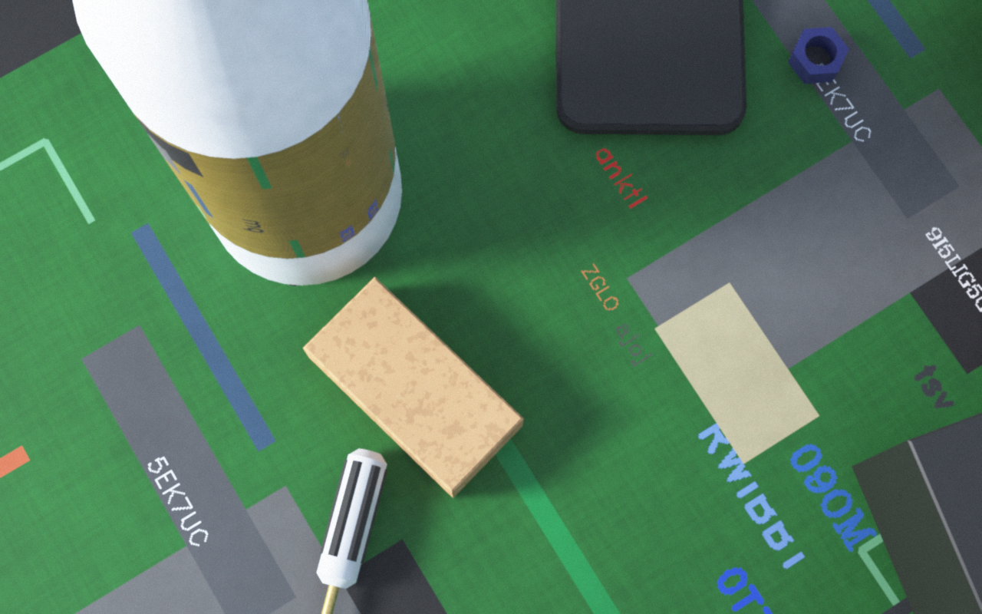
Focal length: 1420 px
the screwdriver at (350, 522) depth (from camera): 51.3 cm
depth of the nut at (825, 42): 56.6 cm
camera range to the box at (413, 387): 51.9 cm
line length the surface at (71, 417) to the box at (413, 387): 13.2 cm
depth at the surface at (497, 429): 51.5 cm
